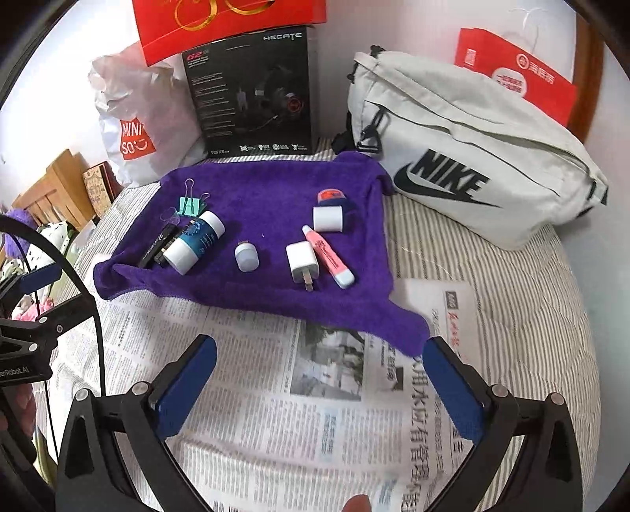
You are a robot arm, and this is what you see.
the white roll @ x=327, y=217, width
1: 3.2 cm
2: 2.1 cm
1
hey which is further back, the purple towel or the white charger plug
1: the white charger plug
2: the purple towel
2
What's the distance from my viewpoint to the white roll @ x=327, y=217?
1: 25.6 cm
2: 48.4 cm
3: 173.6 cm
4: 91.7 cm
1
